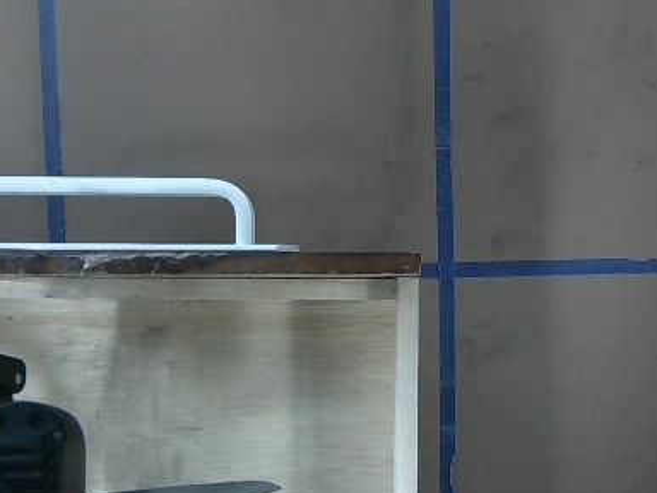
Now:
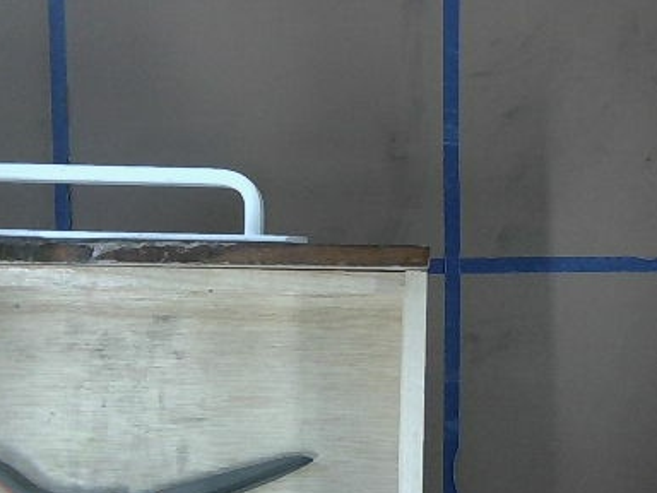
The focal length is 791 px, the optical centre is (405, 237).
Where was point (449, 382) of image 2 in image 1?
[444, 387]
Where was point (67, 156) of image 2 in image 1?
[59, 168]
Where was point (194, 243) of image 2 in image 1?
[184, 254]
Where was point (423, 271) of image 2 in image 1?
[414, 277]
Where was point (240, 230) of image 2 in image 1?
[231, 239]
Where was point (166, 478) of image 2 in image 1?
[161, 488]
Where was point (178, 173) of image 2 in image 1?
[169, 183]
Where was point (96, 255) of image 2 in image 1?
[87, 267]
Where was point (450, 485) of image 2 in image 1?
[447, 489]
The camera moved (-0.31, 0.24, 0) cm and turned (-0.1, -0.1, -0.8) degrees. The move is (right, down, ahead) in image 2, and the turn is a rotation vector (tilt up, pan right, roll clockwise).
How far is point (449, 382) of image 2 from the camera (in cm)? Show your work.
In image 1: (444, 387)
Lens distortion: small
Corrected for the turn = (444, 387) rotated by (0.1, 0.1, 0.8) degrees = (443, 386)
Disparity in x = 443 - 449 = -6 px, too small to triangulate
Estimated depth ~ 51.4 cm
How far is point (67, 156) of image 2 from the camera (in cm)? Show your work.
In image 1: (59, 168)
Lens distortion: small
Corrected for the turn = (59, 168) rotated by (0.1, 0.1, 0.8) degrees = (62, 162)
Disparity in y = 162 - 156 = 6 px, too small to triangulate
Estimated depth ~ 49.7 cm
